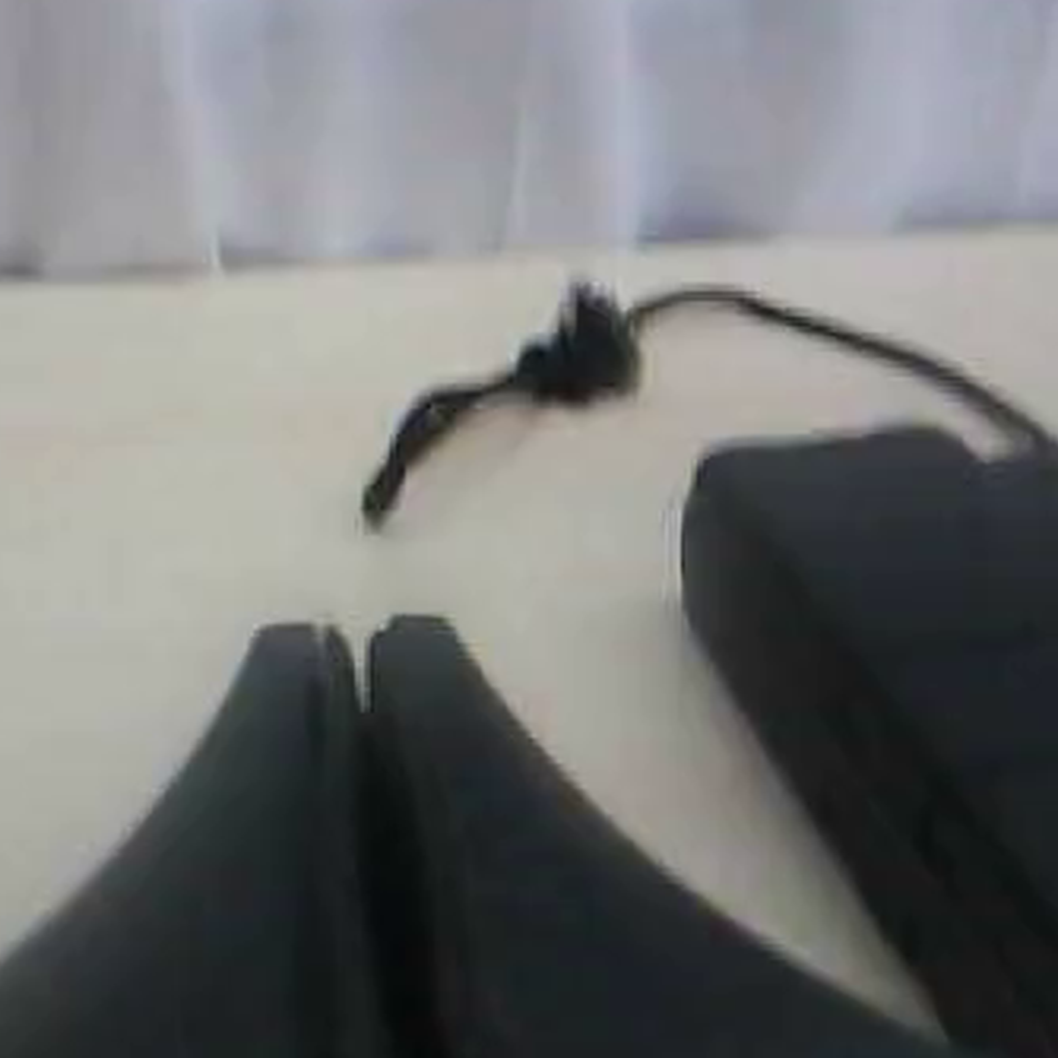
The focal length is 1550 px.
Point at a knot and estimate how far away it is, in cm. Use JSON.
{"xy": [590, 356], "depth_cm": 59.3}
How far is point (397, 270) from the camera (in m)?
0.691
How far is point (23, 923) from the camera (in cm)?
36.6
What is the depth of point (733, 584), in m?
0.424
